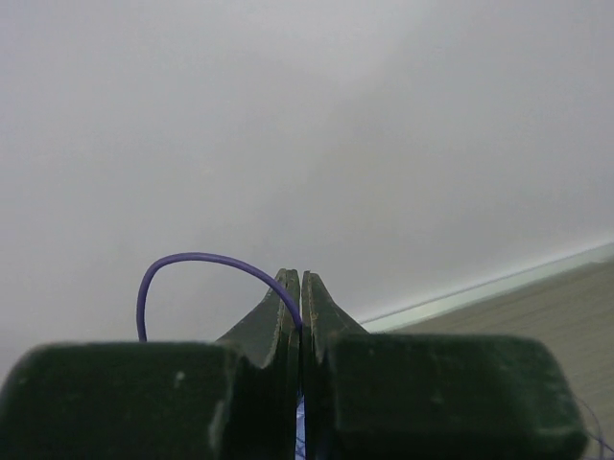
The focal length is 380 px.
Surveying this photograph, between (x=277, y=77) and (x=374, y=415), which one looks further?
(x=277, y=77)

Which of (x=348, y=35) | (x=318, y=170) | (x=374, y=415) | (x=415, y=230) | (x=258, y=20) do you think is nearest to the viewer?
(x=374, y=415)

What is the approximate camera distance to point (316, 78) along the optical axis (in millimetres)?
334

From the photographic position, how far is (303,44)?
31.3 cm

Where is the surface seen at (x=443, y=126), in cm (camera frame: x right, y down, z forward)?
(14.5, -11.4, 40.2)

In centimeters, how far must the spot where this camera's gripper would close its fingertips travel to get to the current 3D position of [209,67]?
23.3

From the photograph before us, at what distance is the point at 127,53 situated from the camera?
0.936ft

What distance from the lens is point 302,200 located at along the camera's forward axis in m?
0.425

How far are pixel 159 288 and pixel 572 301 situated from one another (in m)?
0.600

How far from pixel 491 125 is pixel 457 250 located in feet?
0.678

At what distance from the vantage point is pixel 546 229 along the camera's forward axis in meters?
0.579

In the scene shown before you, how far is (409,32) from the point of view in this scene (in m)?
0.326

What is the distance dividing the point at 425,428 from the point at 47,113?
1.198 feet

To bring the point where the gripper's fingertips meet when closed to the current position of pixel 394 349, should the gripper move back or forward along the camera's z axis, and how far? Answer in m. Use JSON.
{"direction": "back", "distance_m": 0.115}

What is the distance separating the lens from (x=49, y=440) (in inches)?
1.14

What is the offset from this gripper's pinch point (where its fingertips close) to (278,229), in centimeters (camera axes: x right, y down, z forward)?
(-3.1, -2.1, 29.7)

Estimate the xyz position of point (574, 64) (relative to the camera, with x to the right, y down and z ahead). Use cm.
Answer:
(27.7, -17.5, 38.8)

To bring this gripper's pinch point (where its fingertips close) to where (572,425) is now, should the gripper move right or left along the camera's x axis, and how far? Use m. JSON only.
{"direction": "right", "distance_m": 0.025}

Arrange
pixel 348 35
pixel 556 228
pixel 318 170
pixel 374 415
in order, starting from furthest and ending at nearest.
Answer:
1. pixel 556 228
2. pixel 318 170
3. pixel 348 35
4. pixel 374 415

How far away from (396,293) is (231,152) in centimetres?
36.5

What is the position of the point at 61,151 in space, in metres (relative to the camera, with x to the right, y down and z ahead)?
(-0.213, -0.070, 0.323)

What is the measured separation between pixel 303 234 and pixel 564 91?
1.086ft

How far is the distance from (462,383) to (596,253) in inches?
29.97

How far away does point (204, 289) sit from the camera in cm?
48.7

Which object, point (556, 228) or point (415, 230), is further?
point (556, 228)

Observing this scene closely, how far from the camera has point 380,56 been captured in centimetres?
33.4

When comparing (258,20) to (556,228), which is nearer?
(258,20)
